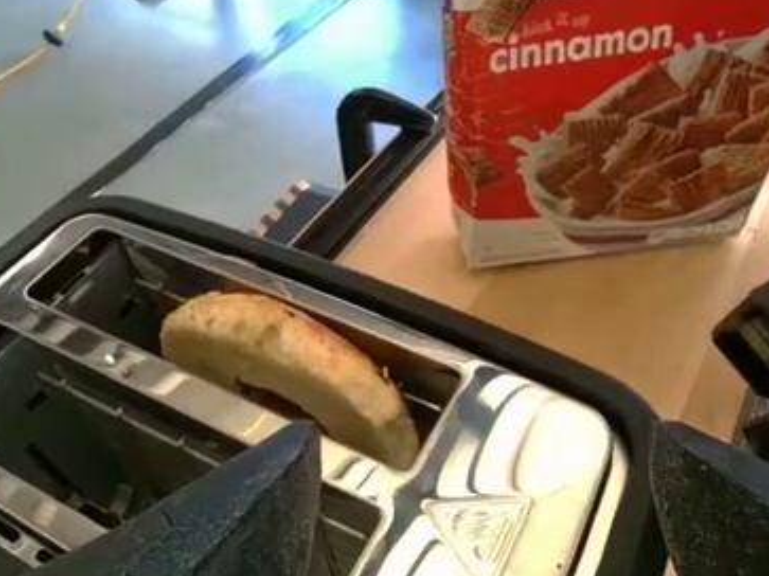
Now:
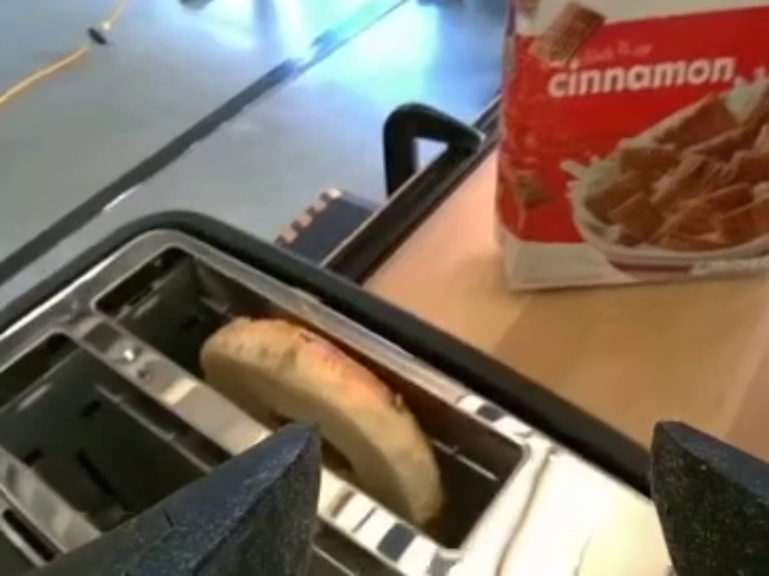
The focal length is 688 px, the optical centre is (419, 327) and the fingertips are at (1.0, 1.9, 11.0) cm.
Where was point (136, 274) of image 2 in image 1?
[64, 260]
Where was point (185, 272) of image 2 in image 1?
[116, 254]
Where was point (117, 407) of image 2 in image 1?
[62, 391]
